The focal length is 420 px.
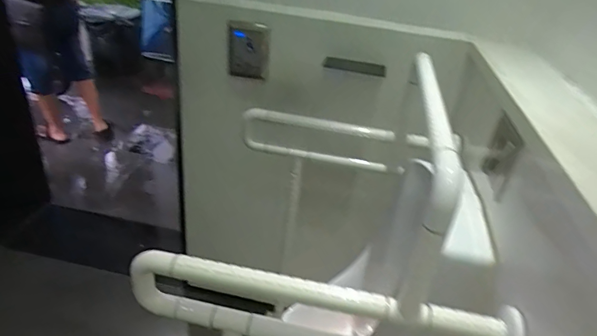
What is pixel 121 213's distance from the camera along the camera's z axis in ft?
8.08

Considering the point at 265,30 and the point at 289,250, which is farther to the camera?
the point at 289,250

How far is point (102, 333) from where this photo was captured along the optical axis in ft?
5.68

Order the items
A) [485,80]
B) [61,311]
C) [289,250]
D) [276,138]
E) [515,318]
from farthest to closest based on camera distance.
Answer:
[61,311], [289,250], [276,138], [485,80], [515,318]

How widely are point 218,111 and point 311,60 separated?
35.6 centimetres

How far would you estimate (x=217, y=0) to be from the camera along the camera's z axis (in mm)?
1177

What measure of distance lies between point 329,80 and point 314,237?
19.97 inches

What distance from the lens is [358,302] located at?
0.61 m

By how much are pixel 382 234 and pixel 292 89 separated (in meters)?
0.53

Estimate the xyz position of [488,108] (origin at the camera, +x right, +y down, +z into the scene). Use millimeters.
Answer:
(513, -162, 1125)

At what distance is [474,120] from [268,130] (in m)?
0.58

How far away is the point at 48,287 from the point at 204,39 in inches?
50.99

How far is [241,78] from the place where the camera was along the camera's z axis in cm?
129.8

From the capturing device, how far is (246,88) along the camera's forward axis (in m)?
1.31

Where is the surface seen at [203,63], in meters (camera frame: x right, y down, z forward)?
(-0.348, -0.382, 1.520)

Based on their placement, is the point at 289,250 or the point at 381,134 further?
the point at 289,250

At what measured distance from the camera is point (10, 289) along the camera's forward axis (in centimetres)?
174.8

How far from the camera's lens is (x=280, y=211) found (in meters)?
1.31

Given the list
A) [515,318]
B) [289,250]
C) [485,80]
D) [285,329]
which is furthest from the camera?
[289,250]

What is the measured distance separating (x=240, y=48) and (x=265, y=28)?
0.290 ft

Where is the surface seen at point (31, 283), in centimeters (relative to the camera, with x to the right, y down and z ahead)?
(-116.2, 50.2, 181.4)

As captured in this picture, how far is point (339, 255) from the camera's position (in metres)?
1.40

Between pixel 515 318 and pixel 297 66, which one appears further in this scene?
pixel 297 66
